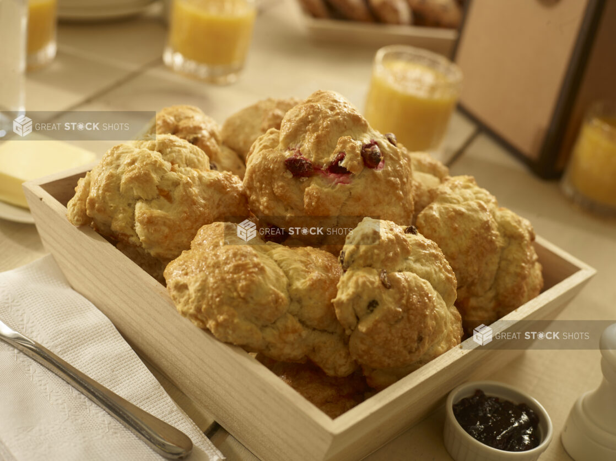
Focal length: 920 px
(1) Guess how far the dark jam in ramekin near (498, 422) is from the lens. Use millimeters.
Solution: 477
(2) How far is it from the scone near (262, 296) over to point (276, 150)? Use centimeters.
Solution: 8.5
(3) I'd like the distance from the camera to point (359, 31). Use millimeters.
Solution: 926
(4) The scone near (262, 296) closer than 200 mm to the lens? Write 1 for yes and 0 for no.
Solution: 0
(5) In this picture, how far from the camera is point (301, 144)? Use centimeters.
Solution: 48.0
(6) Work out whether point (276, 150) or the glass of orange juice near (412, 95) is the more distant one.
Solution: glass of orange juice near (412, 95)
